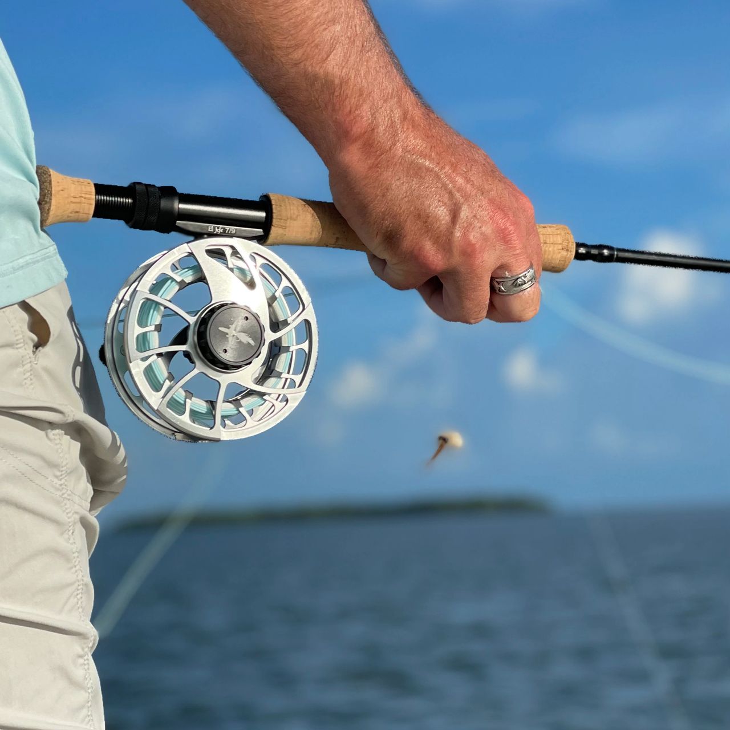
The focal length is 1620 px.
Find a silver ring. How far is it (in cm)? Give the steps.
Pixel: (514, 283)
Edge pixels: (492, 288), (536, 276)
Span in the image = sqrt((536 - 492)**2 + (288 - 276)**2) = 46 px
Actual span ~ 2.4 cm
Distance from the camera = focal length * actual span / span in the image = 1620 * 2.4 / 46 = 84.5 cm
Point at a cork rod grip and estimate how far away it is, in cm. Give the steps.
Pixel: (340, 234)
Edge pixels: (272, 221), (575, 250)
Span in the image = sqrt((575 - 272)**2 + (250 - 221)**2) = 304 px
Actual span ~ 16.6 cm
Distance from the camera = focal length * actual span / span in the image = 1620 * 16.6 / 304 = 88.5 cm
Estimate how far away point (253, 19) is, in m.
0.770
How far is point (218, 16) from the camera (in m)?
0.773
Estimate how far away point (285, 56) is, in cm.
78.2
